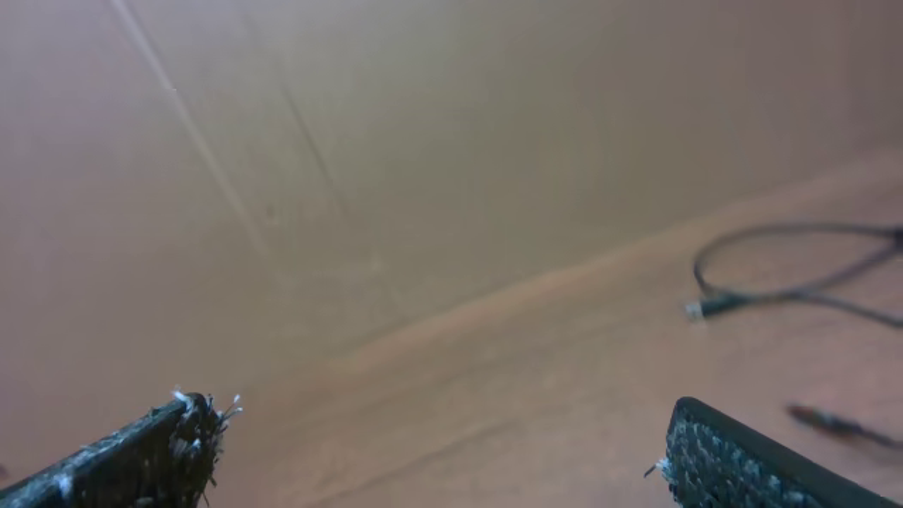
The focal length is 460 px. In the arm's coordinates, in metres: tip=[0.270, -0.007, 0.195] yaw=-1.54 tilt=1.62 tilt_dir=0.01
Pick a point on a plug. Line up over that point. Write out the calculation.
Plug: pixel (723, 304)
Going straight down, the gripper lands: below the picture
Offset right in the picture ≈ 0.170 m
Offset up in the picture ≈ 0.284 m
Picture right, in the arm's axes = (cos(yaw), sin(yaw)) = (cos(-1.54), sin(-1.54)) = (0.031, -1.000)
Picture up, in the arm's axes = (-sin(yaw), cos(yaw)) = (1.000, 0.031)
Move = offset right · picture right + offset up · picture up = 0.170 · (0.031, -1.000) + 0.284 · (1.000, 0.031) = (0.289, -0.161) m
New position = tip + move = (0.270, -0.007) + (0.289, -0.161) = (0.559, -0.168) m
Length of the move = √(0.289² + (-0.161)²) = 0.331 m
Lined up already (within 0.02 m)? 0.331 ≥ 0.02, so no
